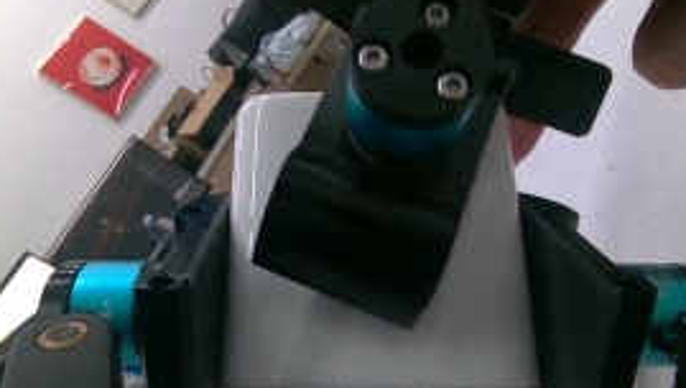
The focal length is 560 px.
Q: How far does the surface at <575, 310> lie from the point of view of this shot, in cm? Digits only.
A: 7.7
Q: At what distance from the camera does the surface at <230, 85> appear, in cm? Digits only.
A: 321.0
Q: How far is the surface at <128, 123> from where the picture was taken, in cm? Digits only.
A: 325.3
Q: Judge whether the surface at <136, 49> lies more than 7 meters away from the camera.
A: no
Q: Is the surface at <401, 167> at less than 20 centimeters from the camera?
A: yes
